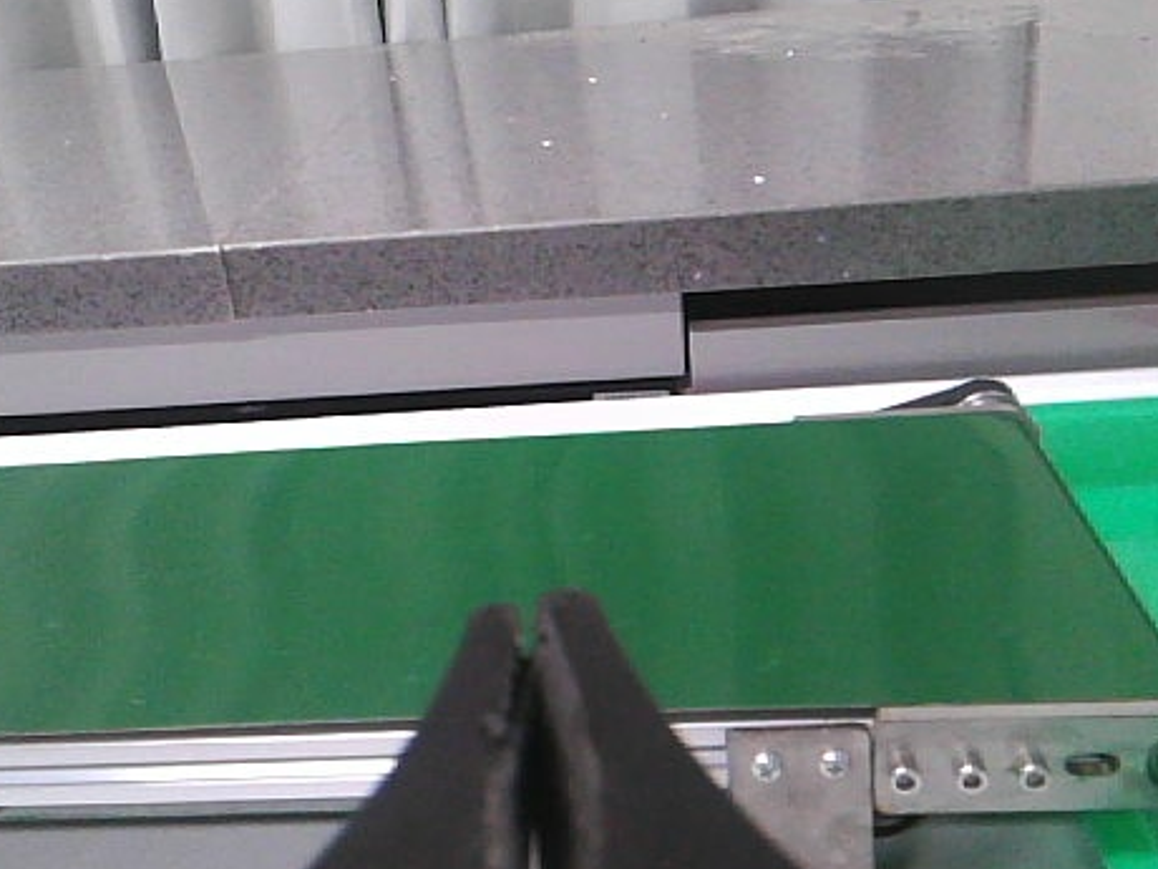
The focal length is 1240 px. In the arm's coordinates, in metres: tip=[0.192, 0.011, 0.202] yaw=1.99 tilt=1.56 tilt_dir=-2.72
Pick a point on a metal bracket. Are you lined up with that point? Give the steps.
Metal bracket: at (799, 777)
Going straight down, the gripper lands: below the picture
Gap right in the picture ≈ 0.051 m
Gap up in the picture ≈ 0.145 m
Picture right, in the arm's axes = (cos(yaw), sin(yaw)) = (cos(1.99), sin(1.99)) = (-0.407, 0.913)
Picture up, in the arm's axes = (-sin(yaw), cos(yaw)) = (-0.913, -0.407)
Move = gap right × picture right + gap up × picture up = 0.051 × (-0.407, 0.913) + 0.145 × (-0.913, -0.407) = (-0.153, -0.012) m
New position = tip + move = (0.192, 0.011) + (-0.153, -0.012) = (0.039, -0.001) m
Length of the move = √((-0.153)² + (-0.012)²) = 0.153 m
Lined up (within 0.02 m)? 0.153 ≥ 0.02, so no
